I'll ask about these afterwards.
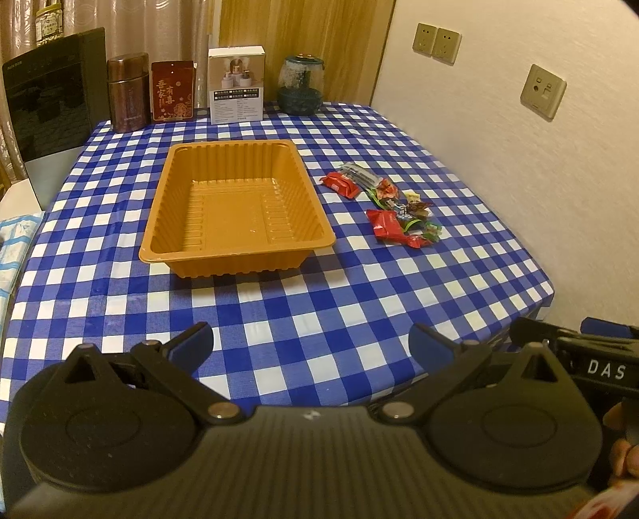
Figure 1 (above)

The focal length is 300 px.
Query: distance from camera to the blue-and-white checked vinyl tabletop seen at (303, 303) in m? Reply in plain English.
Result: 0.337 m.
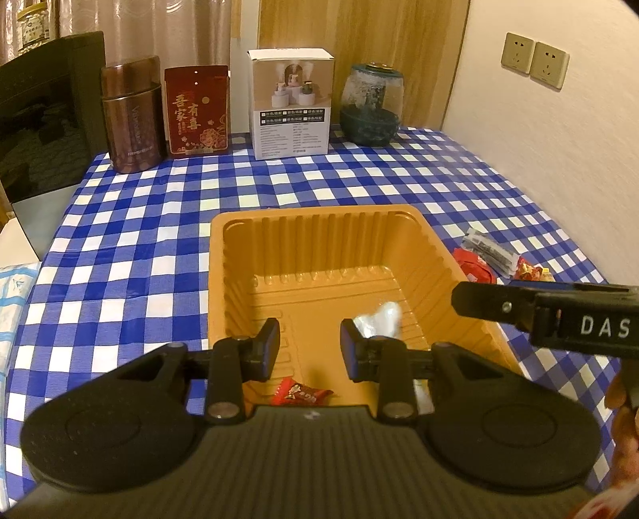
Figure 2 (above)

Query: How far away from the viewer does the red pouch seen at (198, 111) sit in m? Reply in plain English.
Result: I'd say 0.420 m.
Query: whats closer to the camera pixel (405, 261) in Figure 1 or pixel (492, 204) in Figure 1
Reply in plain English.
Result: Pixel (405, 261) in Figure 1 is the nearer one.
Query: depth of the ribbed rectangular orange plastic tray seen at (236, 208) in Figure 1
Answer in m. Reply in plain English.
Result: Maybe 0.437 m.
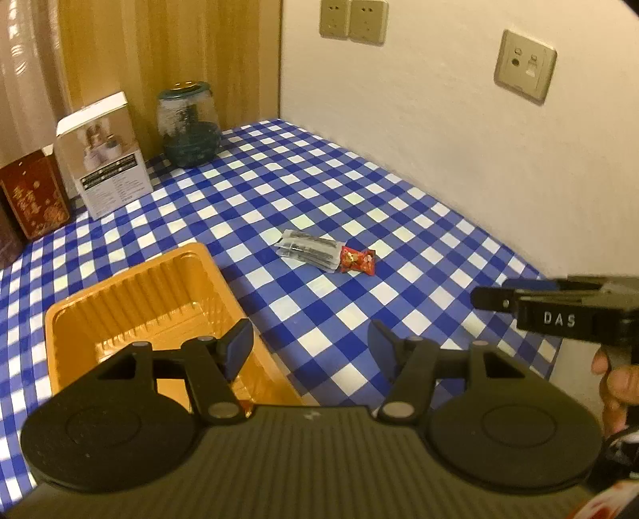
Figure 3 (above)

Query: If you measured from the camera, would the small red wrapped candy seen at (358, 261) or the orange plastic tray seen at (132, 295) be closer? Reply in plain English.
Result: The orange plastic tray is nearer.
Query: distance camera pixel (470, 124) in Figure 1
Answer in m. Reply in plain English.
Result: 0.573 m, roughly.
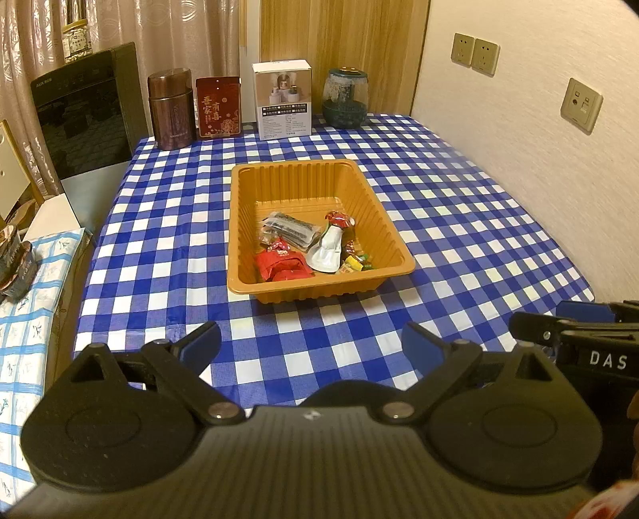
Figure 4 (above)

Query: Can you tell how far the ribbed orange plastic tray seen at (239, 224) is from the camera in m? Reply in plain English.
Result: Somewhere near 0.371 m.
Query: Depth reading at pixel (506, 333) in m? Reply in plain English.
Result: 0.335 m.
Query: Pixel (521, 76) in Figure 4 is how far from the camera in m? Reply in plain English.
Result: Roughly 0.457 m.
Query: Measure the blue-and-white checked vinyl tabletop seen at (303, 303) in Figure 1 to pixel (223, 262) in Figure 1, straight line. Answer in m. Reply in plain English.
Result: Close to 0.101 m.
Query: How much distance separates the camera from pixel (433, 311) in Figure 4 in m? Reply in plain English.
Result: Maybe 0.360 m.
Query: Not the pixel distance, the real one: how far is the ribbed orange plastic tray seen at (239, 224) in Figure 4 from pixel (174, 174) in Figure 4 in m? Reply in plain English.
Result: 0.296 m or so.
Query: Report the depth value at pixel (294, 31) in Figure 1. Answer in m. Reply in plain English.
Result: About 0.631 m.
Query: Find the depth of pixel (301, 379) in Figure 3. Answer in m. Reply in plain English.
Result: Roughly 0.275 m from the viewpoint.
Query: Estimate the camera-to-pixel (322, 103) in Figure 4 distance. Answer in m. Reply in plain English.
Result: Looks like 0.725 m.
